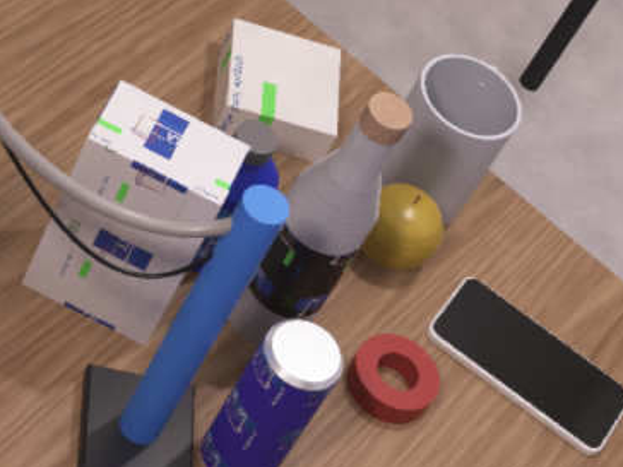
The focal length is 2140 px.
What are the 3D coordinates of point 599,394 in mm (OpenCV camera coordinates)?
(213, 119, 1580)

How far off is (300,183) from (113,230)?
0.126m

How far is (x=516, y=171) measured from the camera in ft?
8.828

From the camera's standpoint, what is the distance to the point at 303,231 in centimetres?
141.1

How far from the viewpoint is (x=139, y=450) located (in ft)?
4.574

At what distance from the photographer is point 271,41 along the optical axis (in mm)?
1637

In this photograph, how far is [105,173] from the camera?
1359 mm

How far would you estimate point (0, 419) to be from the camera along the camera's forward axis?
54.64 inches

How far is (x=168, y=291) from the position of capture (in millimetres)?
1419

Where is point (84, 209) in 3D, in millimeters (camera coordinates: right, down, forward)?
(-147, -16, 1388)

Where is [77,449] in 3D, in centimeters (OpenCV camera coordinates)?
(-15.2, 14.0, 139.6)

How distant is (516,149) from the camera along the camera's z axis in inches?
106.90

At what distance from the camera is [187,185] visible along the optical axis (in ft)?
4.418
